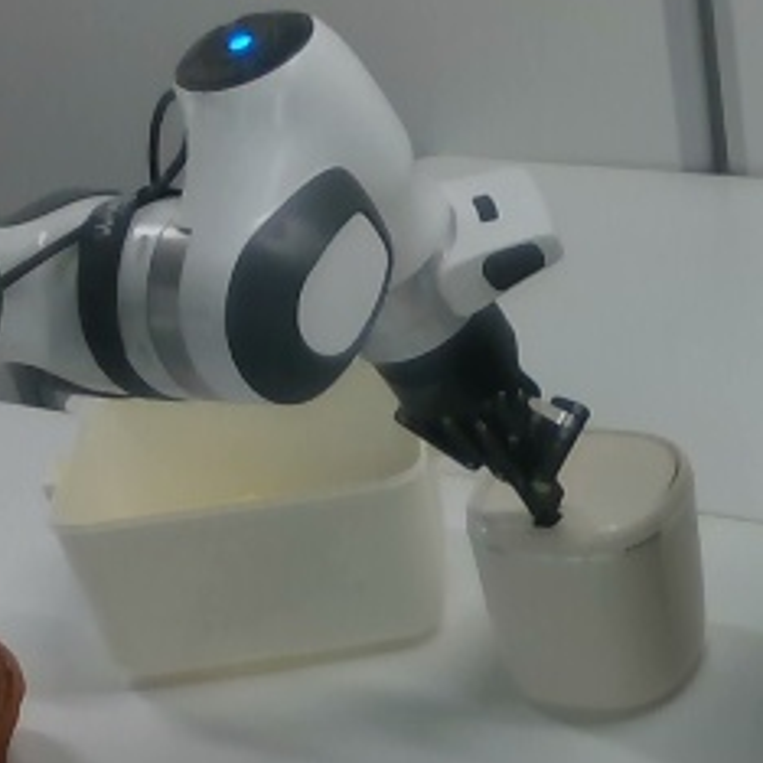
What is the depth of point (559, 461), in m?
1.100
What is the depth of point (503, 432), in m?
1.101
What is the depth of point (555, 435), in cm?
108.1
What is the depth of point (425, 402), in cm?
105.5
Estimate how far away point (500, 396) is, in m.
1.069
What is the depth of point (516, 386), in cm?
107.1
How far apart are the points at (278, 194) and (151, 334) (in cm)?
8.6
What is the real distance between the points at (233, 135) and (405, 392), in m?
0.198
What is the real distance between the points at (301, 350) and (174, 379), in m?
0.067
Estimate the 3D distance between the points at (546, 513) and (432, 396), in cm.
14.3
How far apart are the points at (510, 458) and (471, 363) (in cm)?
8.6
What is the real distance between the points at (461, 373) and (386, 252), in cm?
11.9
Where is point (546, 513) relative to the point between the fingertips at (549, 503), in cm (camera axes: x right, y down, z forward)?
-0.1, 0.7, -1.4
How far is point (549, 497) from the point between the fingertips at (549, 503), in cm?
2.5
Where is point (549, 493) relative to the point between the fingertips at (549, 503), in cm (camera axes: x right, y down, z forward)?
0.1, -0.4, -2.7
